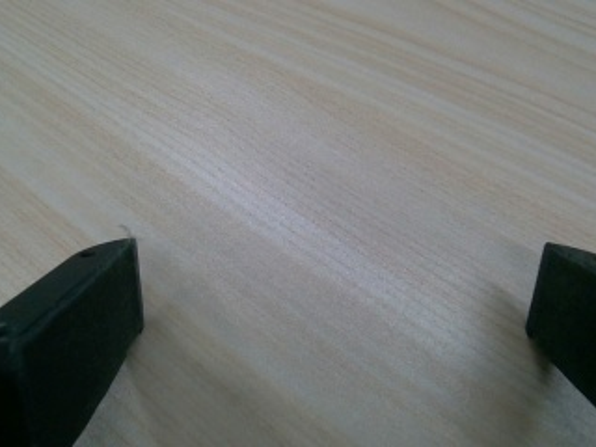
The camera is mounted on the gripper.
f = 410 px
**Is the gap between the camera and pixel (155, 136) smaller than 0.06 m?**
Nope.

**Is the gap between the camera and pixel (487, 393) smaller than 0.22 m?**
Yep.

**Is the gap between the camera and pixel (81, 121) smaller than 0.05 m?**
Nope.

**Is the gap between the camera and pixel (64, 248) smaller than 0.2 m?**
Yep.

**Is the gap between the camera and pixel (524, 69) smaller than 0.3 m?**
Yep.

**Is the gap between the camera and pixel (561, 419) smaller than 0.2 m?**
Yep.

